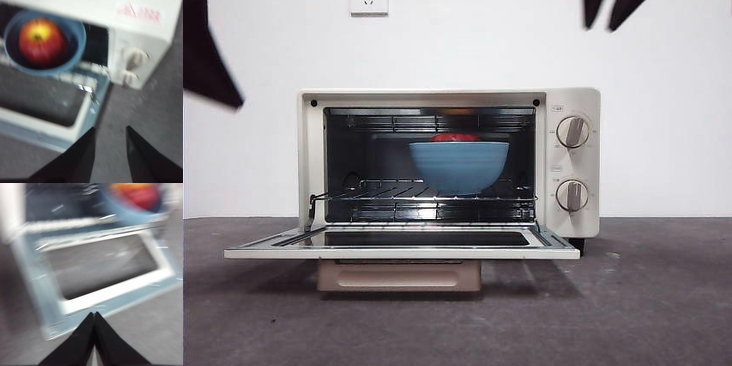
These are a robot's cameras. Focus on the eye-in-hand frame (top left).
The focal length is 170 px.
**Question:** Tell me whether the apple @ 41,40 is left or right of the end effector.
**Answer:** Left

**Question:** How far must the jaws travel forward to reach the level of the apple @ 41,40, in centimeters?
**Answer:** 15.8 centimeters

